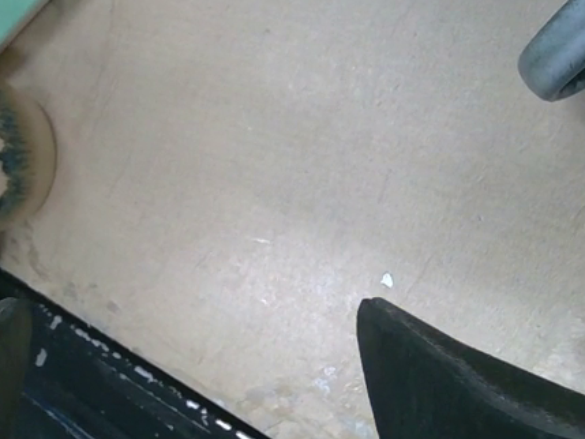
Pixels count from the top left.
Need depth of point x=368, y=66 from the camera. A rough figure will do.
26 centimeters.
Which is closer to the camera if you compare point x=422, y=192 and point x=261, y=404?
Point x=422, y=192.
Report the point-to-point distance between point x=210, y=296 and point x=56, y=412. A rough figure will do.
14 centimeters.
